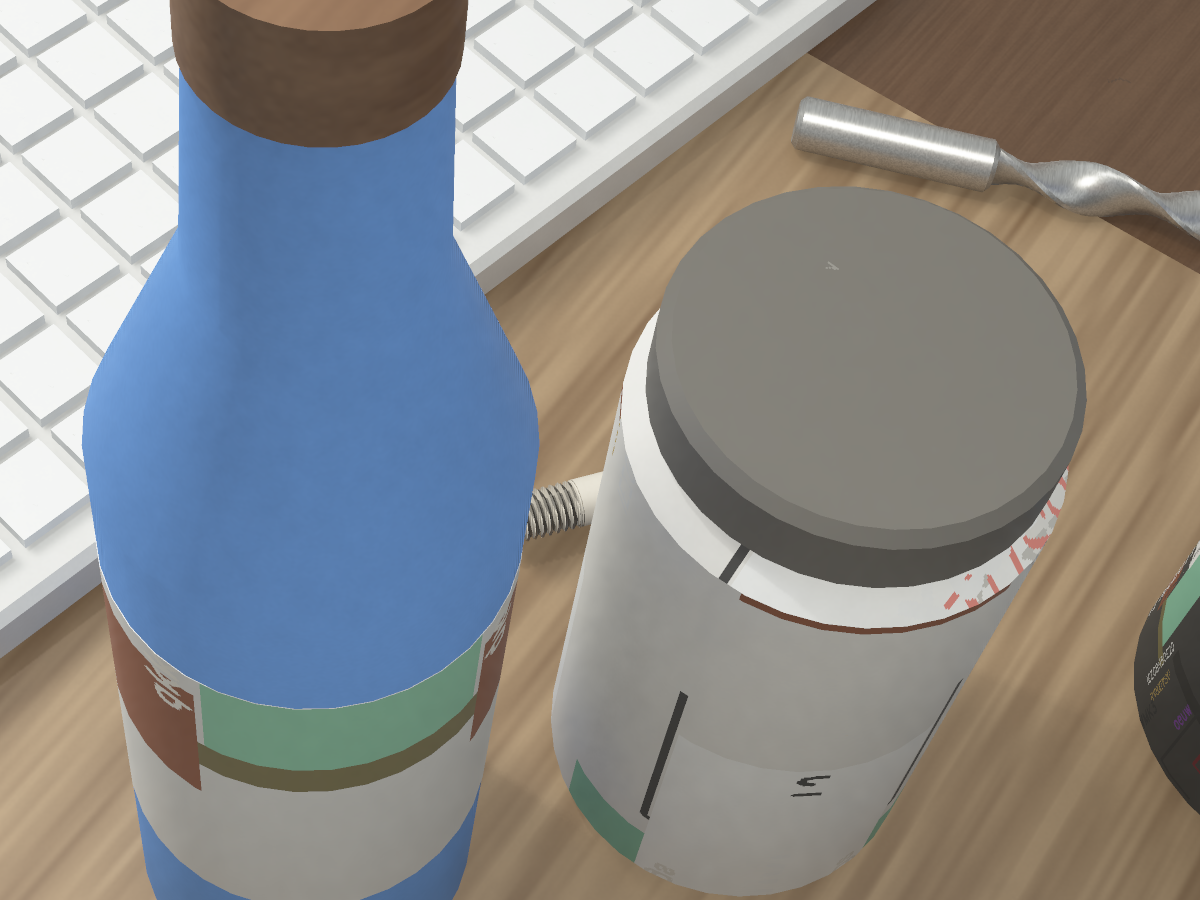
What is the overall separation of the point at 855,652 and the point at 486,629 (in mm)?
55

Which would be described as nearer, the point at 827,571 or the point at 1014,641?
the point at 827,571

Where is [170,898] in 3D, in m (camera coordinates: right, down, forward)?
(-0.075, 0.078, 0.385)

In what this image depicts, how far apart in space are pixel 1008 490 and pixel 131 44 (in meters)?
0.257

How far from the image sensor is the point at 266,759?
1.023 feet

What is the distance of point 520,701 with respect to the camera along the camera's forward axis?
429 mm

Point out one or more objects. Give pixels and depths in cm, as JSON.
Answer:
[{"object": "bottle", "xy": [310, 468], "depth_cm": 26.2}]

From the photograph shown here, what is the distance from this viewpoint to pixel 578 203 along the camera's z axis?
482 mm

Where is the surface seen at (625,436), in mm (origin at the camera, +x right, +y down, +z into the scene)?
(4, -2, 329)

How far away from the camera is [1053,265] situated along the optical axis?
1.644ft

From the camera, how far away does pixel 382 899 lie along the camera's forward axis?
0.367 metres

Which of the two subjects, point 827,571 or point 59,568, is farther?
point 59,568

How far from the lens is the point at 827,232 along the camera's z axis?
0.328 m

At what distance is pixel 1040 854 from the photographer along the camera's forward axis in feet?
1.392

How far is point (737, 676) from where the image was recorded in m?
0.336

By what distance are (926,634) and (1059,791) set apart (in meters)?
0.124

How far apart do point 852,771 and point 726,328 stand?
0.087 meters
